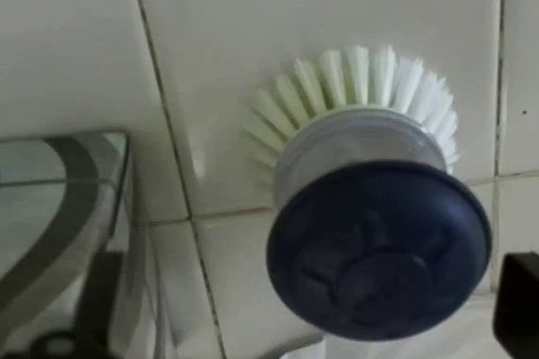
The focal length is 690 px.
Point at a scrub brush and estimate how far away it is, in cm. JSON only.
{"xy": [359, 81], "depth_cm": 22.8}
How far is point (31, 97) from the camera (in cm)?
24.4
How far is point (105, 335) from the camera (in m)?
0.125
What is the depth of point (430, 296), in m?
0.176
